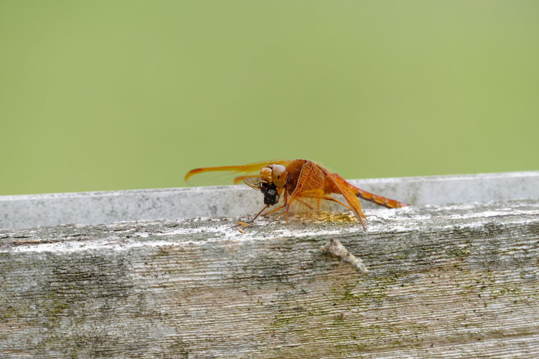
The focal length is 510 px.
Q: How far off is the orange dragonfly at x=298, y=185 from whoever took this picture?
[a] 11.7 centimeters [b] 7.5 centimeters
A: a
